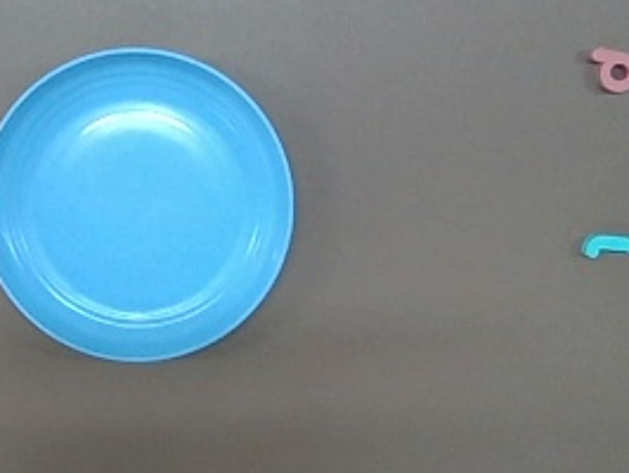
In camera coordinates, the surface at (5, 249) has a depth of 0.564 m.
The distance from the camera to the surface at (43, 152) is 0.567 m.
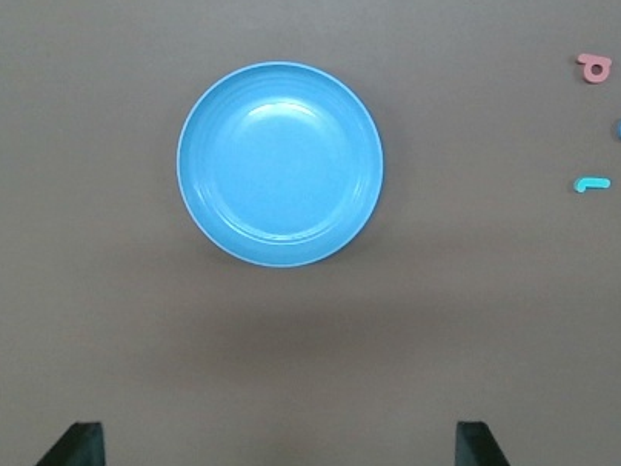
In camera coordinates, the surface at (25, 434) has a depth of 0.667 m.
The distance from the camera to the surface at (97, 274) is 0.624 m.
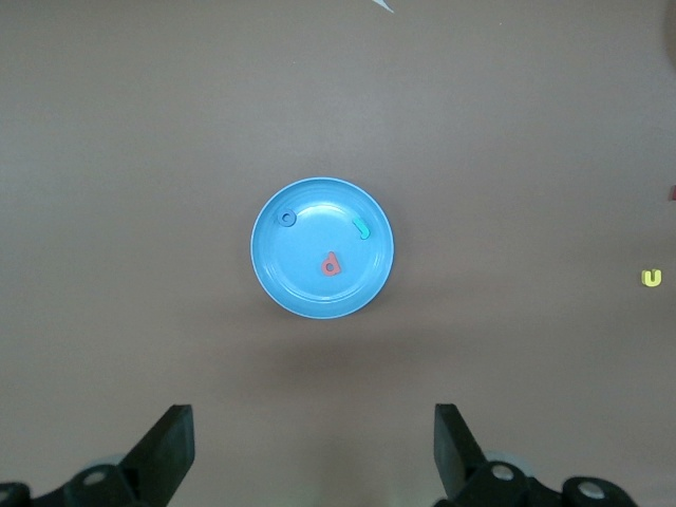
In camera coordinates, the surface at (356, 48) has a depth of 0.552 m.
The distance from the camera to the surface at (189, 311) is 0.607 m.
